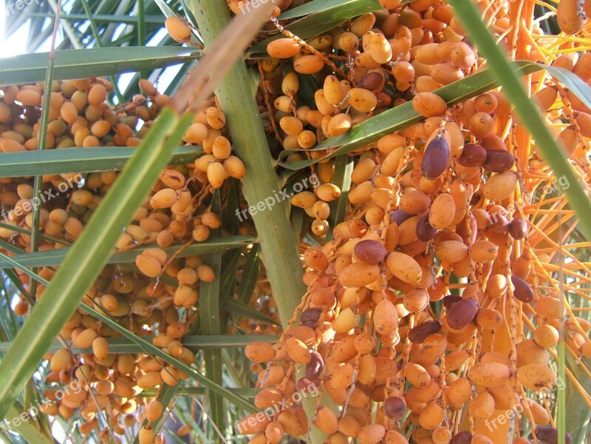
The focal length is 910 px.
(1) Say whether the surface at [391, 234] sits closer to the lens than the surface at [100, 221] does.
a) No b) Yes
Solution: a
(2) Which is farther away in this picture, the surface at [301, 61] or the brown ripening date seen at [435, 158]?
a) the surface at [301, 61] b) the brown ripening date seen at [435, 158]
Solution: a
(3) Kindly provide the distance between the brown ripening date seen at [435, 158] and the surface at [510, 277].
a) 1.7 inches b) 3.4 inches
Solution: b
